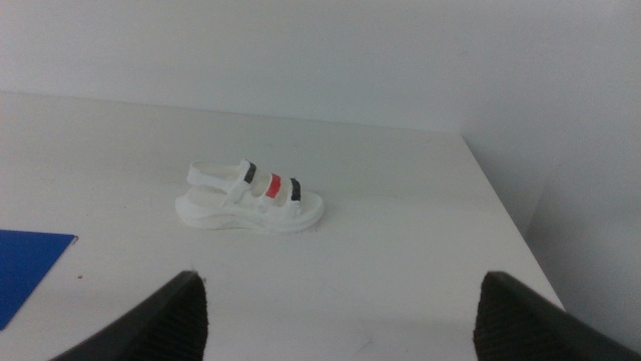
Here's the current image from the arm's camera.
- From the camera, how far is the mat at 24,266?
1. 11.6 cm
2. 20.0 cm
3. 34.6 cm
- 3. 34.6 cm
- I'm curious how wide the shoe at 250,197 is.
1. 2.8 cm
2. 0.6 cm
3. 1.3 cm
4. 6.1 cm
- 4. 6.1 cm
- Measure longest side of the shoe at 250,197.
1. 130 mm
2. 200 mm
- 1. 130 mm
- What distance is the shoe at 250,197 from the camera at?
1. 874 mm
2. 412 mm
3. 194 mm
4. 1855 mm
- 2. 412 mm
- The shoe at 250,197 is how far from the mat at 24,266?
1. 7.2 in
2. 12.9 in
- 1. 7.2 in
